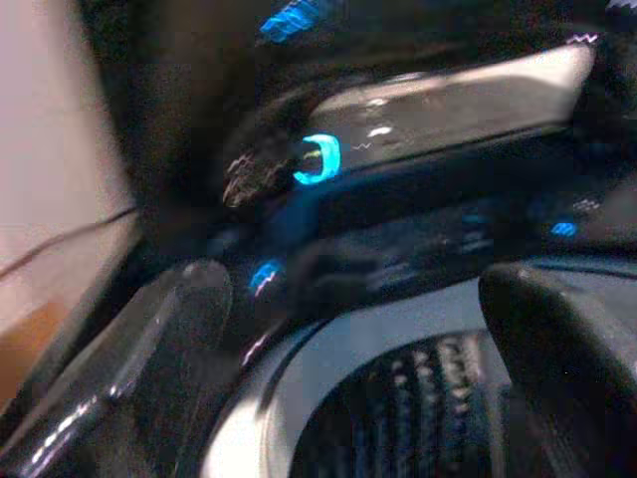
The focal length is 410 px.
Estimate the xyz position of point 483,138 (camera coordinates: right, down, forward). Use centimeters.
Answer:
(15.4, -9.5, 38.7)

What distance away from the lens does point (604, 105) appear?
1.312 feet

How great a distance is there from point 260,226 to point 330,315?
100mm

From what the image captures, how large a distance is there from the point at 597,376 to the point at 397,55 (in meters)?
0.295

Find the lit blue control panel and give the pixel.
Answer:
[318, 159]

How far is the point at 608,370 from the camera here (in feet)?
0.198

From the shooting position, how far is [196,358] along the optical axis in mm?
80

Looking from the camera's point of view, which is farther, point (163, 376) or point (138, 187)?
point (138, 187)

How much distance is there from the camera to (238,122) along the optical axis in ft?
0.980

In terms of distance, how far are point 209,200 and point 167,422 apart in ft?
0.856

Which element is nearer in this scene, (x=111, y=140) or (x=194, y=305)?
(x=194, y=305)

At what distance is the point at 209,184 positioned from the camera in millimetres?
309

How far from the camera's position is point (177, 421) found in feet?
0.233

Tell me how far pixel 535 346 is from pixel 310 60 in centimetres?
26.3

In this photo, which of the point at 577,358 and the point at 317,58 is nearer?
the point at 577,358

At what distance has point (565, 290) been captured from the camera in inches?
2.93

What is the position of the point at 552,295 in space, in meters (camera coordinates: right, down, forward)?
(0.043, 0.011, 0.075)

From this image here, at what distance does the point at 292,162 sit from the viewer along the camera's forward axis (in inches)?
12.98
